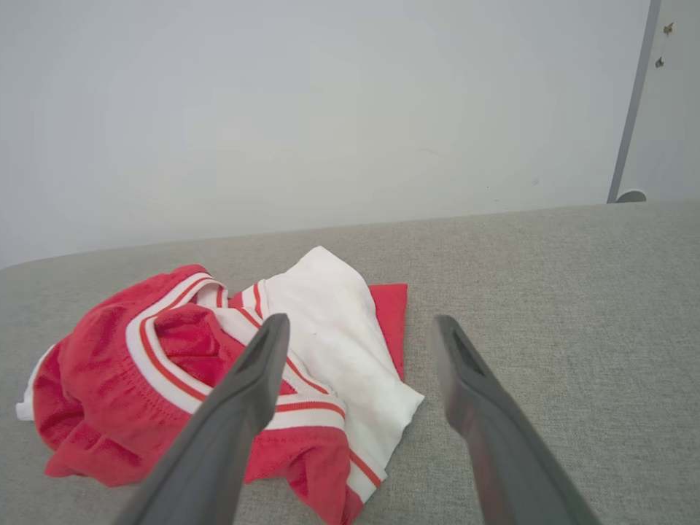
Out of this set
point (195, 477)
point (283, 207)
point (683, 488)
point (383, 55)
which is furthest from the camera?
point (283, 207)

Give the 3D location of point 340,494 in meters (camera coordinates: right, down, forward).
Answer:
(-0.004, 0.100, 0.155)

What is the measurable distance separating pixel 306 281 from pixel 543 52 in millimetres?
407

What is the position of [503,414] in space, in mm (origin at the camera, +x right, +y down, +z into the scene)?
(31, 31, 73)

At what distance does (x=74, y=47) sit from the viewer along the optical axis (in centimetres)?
50.3

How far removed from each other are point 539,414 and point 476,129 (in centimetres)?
39.7

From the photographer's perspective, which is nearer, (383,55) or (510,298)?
(510,298)

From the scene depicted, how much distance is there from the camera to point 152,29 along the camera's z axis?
0.475 metres

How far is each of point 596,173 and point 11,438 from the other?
2.208 ft

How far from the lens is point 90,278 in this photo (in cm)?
43.7

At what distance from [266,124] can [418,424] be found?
18.44 inches

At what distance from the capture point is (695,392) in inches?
6.95

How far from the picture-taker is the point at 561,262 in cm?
27.8

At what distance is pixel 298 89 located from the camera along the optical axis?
491mm

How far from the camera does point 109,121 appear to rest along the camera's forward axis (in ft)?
1.856

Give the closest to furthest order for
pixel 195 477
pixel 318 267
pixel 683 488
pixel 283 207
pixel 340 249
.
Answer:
pixel 195 477
pixel 683 488
pixel 318 267
pixel 340 249
pixel 283 207

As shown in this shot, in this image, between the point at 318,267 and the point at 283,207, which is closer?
the point at 318,267

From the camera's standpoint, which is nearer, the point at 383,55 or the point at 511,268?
the point at 511,268

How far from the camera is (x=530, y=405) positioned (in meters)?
0.192

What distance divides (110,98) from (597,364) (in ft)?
2.241

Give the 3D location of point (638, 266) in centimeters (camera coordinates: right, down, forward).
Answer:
(21.2, 0.3, 25.8)

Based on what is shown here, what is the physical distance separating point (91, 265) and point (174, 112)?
25.1 cm

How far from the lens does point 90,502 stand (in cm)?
20.4
